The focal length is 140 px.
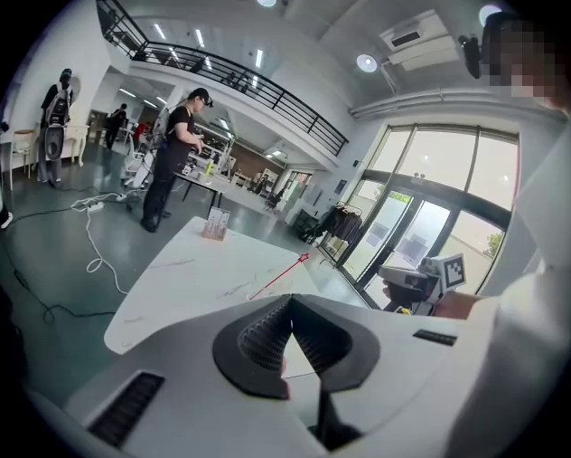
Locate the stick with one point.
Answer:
[276,279]

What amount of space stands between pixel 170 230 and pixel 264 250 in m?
1.512

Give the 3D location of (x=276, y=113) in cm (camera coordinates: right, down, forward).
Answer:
(-24.4, -313.0, 305.8)

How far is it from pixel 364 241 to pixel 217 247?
3.203 m

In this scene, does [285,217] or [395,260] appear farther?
[285,217]

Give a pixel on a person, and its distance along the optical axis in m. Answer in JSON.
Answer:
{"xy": [173, 160], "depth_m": 1.083}

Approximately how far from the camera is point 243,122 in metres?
4.069

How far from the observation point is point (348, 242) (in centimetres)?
307.0

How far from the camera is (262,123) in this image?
315.7 centimetres

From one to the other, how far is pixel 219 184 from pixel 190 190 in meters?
1.916

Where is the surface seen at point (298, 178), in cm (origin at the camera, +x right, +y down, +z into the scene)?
(59.1, -228.3, 597.8)

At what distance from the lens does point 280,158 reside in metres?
5.852

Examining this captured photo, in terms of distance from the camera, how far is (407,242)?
207.7 cm

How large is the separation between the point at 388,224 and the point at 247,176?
19.256 ft

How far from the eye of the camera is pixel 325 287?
2.246 metres

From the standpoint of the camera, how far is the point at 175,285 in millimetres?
315

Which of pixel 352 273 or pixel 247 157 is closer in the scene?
pixel 352 273

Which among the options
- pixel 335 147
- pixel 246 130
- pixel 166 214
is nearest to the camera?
pixel 166 214

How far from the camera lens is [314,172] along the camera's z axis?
5.330m
